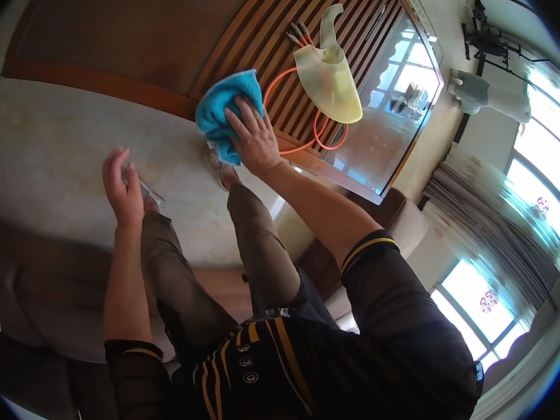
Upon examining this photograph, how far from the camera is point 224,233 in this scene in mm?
1107

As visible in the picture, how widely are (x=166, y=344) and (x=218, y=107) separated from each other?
20.96 inches

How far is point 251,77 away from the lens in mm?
338

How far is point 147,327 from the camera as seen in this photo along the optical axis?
0.925ft

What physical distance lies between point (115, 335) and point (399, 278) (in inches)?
16.31

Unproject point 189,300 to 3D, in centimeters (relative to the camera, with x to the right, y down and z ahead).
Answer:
(-21.8, 22.4, 45.9)

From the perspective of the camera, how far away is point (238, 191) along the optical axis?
2.601ft

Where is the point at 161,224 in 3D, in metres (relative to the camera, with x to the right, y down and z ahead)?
(-0.414, 0.053, 0.668)

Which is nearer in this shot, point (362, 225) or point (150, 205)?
point (362, 225)

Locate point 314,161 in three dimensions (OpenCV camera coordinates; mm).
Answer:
(93, -127, 553)

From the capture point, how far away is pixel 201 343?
40.1cm

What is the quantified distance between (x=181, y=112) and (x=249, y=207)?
1.189 feet

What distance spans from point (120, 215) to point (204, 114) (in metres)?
0.228

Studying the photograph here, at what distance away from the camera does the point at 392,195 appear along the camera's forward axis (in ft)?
3.685

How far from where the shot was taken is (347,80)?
419 millimetres

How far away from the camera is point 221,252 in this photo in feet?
3.926

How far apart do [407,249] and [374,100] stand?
2.783m

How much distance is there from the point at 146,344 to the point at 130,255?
15.3 centimetres

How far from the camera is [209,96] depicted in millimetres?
314
